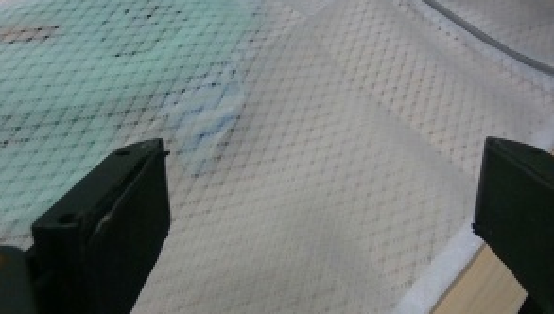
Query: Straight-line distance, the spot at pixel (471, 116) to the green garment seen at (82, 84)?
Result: 8.0 in
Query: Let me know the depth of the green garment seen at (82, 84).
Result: 7.7 in
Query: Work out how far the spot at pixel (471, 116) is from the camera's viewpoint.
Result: 8.8 in
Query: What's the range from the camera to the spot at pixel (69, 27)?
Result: 8.3 in
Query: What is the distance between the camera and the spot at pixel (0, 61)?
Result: 7.7 in
